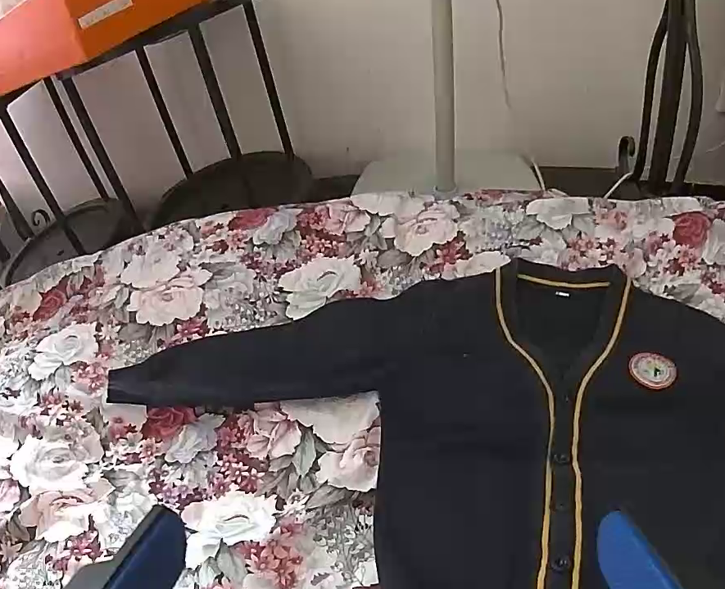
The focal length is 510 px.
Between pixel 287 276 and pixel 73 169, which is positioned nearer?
pixel 287 276

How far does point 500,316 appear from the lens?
0.52m

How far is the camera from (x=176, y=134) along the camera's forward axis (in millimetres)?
1291

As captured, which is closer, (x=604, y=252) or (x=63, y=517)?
(x=63, y=517)

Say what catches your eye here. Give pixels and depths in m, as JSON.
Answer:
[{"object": "floral bed", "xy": [250, 490], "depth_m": 0.430}, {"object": "navy cardigan", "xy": [530, 473], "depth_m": 0.401}]

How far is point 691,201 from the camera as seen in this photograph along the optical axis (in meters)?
0.61

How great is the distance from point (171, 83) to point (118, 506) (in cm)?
117.9

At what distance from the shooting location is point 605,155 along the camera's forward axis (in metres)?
1.28

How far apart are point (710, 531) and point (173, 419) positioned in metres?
0.53

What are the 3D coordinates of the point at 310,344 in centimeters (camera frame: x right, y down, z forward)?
(-5.5, 5.2, 52.6)

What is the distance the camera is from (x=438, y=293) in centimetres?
55.7

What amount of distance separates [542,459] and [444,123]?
2.250 feet

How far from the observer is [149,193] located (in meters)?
1.43

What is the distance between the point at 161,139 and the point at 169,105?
0.377 feet

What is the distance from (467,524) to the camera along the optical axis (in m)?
0.38

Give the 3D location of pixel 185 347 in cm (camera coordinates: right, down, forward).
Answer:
(-19.9, 5.5, 53.9)

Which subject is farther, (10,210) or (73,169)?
(73,169)

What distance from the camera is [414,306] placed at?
54.8 cm
